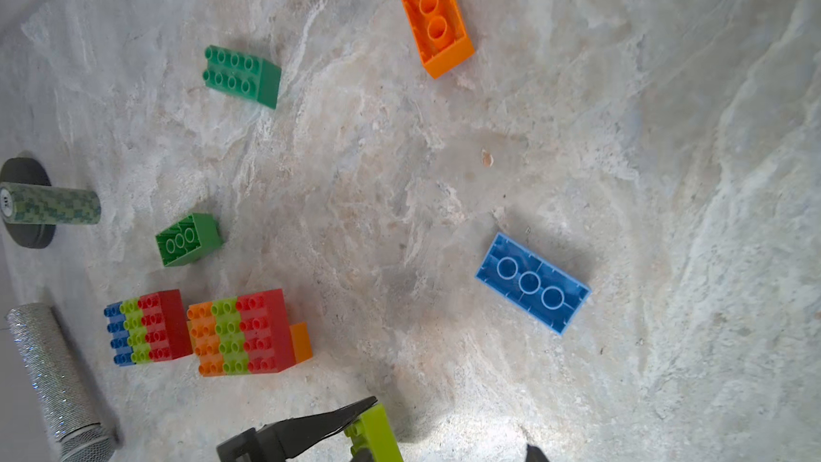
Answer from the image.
The camera is separated from the orange brick at <436, 24> by 21.2 centimetres.
End to end, the blue plastic brick at <534, 282> spans about 6.5 centimetres.
To fit around the blue plastic brick at <534, 282>, the fingers should spread 3.2 centimetres.
The actual length of the lighter green brick at <187, 239> is close to 7.1 centimetres.
Based on the photo, the length of the dark green brick at <241, 75> is estimated at 7.1 centimetres.
